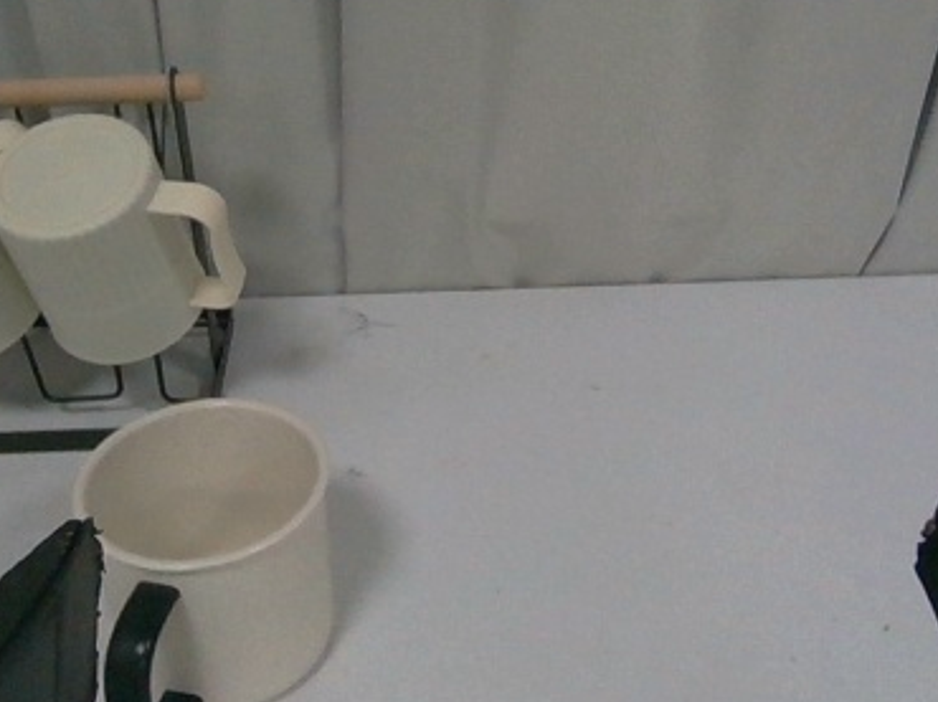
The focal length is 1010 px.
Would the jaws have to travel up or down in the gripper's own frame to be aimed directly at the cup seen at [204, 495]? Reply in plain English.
To aim directly at the cup seen at [204, 495], the end effector must shift, in its own frame, down.

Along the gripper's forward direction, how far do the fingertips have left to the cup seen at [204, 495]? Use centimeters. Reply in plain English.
The forward distance from the fingertips along the gripper's axis to the cup seen at [204, 495] is 25.6cm.

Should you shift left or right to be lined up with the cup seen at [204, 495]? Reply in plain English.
To center on the cup seen at [204, 495], the arm must translate left.

